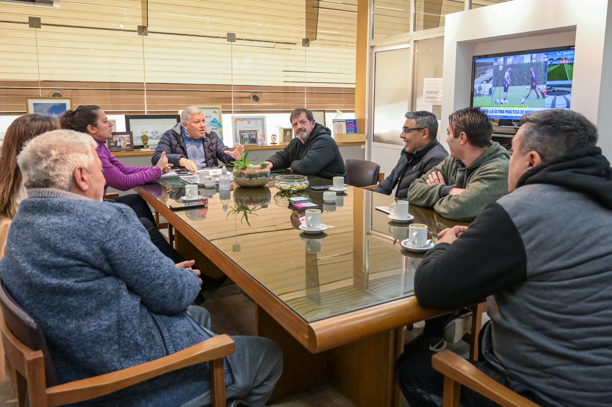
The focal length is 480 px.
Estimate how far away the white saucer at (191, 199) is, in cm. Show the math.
Opposite edges: (180, 198), (203, 197)
Real size parallel to the image plane: about 13.4 cm
Apparent size = sqrt((203 - 180)^2 + (198 - 197)^2) = 23 px
Distance = focal length * real size / apparent size = 480 * 13.4 / 23 = 279.7 cm
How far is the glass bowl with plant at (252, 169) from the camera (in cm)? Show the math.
Opposite edges: (233, 170), (270, 170)
Real size parallel to the image plane: about 24.9 cm
Apparent size = 270 - 233 = 37 px
Distance = focal length * real size / apparent size = 480 * 24.9 / 37 = 323.0 cm
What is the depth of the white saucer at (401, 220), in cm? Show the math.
Opposite edges: (388, 217), (414, 217)
Real size parallel to the image plane: about 12.3 cm
Apparent size = 414 - 388 = 26 px
Distance = focal length * real size / apparent size = 480 * 12.3 / 26 = 227.1 cm
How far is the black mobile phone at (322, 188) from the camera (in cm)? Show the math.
Opposite edges: (310, 188), (332, 186)
Real size parallel to the image plane: about 14.9 cm
Apparent size = sqrt((332 - 310)^2 + (188 - 186)^2) = 22 px
Distance = focal length * real size / apparent size = 480 * 14.9 / 22 = 325.1 cm
